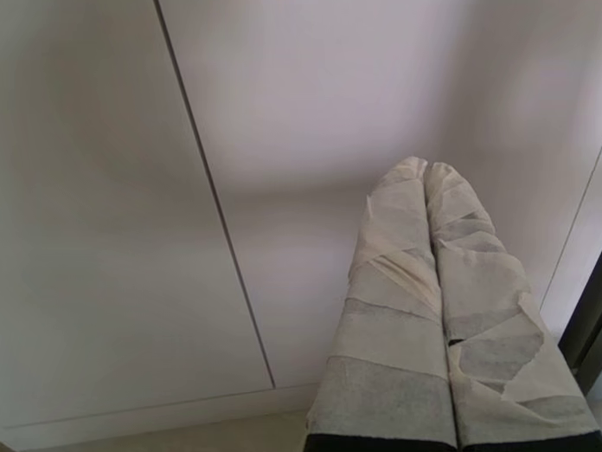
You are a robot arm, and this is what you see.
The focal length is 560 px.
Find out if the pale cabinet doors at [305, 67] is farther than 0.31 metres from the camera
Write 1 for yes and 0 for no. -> 1
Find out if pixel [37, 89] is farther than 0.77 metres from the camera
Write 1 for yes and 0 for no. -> 0
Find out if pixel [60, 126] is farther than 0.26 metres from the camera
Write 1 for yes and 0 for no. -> 1
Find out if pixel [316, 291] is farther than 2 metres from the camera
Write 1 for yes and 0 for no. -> 0
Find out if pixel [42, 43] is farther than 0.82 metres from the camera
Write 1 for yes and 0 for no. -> 0
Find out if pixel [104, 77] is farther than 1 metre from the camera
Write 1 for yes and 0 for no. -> 0
